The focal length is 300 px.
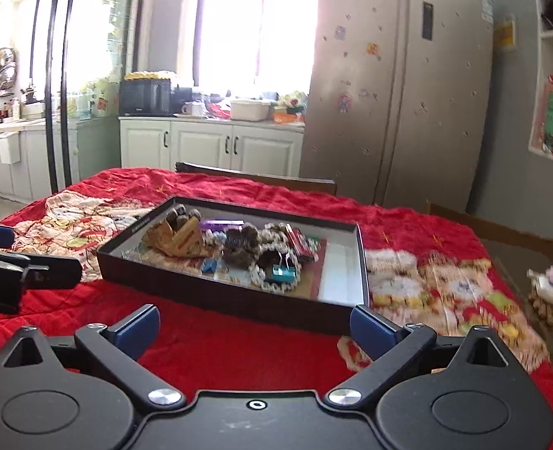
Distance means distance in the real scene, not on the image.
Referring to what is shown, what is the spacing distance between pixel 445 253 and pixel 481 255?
90mm

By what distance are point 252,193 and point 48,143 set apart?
1668mm

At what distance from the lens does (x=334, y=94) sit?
1341mm

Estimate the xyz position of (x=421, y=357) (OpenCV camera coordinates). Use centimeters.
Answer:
(4.1, 3.7, 7.4)

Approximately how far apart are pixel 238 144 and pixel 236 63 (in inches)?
30.88

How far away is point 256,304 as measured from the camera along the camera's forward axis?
30.6 centimetres

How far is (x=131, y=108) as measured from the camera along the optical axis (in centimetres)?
196.2

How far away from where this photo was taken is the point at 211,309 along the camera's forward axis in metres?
0.32

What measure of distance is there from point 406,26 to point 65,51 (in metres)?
1.91

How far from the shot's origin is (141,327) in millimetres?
103

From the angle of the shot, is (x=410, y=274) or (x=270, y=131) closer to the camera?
(x=410, y=274)

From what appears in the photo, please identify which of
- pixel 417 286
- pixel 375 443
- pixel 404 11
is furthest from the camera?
pixel 404 11

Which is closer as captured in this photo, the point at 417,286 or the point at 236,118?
the point at 417,286

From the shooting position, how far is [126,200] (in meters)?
0.57

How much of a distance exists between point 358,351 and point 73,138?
7.442 feet

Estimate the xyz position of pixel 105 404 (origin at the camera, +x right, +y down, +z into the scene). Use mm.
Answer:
(-33, 35, 46)

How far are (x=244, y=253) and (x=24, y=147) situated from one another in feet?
9.39

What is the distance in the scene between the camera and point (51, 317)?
263 mm

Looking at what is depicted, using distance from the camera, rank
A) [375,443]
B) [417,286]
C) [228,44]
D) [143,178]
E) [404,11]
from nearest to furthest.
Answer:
[375,443]
[417,286]
[143,178]
[404,11]
[228,44]

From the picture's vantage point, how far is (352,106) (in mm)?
1346

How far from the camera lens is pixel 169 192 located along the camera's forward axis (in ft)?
2.05

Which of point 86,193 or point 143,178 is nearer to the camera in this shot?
point 86,193

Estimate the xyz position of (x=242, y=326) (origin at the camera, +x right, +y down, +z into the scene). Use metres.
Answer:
(-0.034, 0.105, 0.307)
